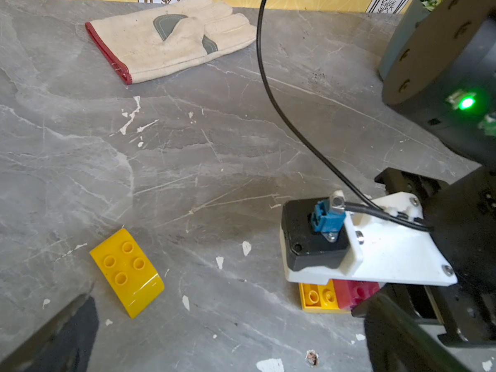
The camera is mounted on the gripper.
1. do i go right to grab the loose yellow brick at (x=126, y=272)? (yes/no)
No.
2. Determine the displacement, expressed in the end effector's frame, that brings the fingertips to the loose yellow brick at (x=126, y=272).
7.9 cm left, 9.0 cm down and 9.3 cm forward.
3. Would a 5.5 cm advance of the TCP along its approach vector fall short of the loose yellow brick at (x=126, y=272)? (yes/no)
Yes.
